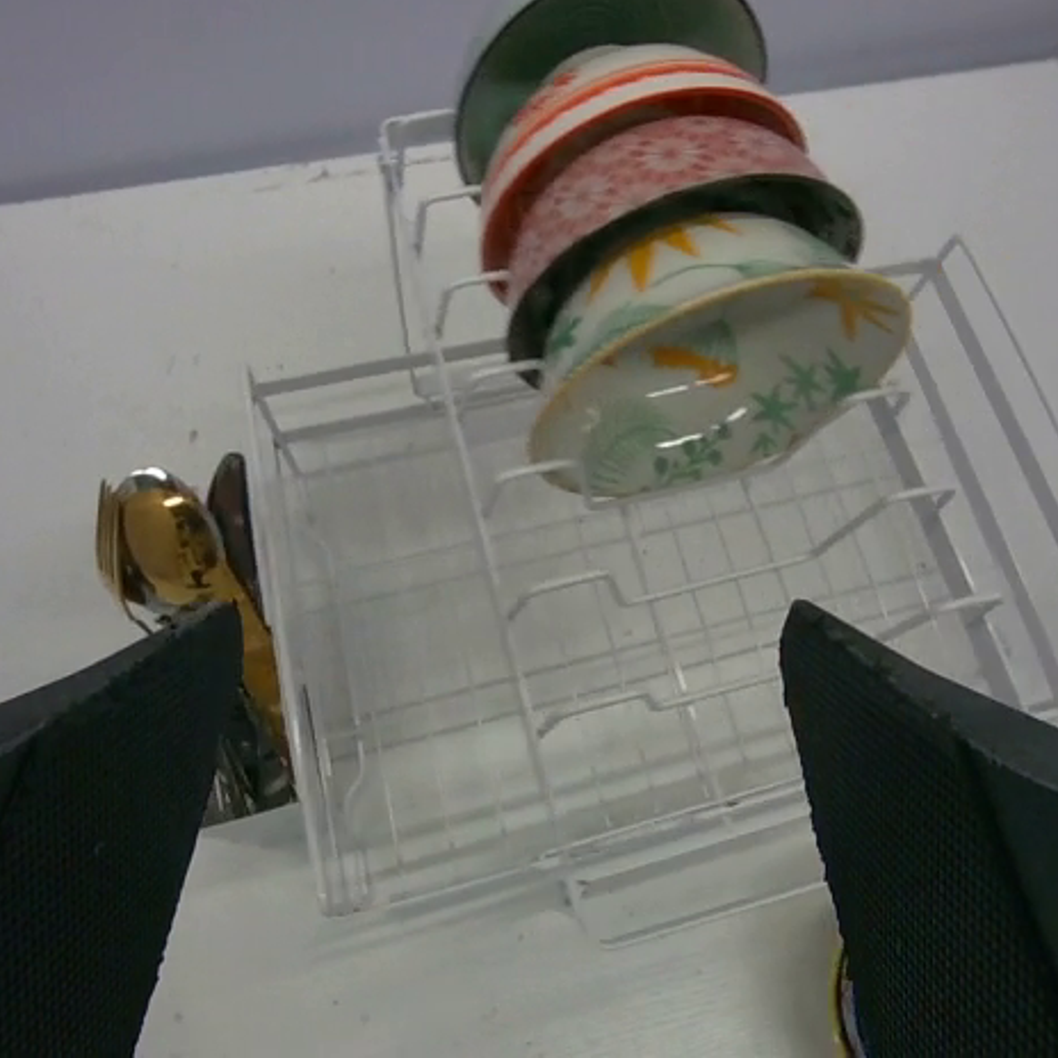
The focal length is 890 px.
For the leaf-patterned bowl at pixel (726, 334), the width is 106 millimetres.
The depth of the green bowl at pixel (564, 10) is 273 millimetres.
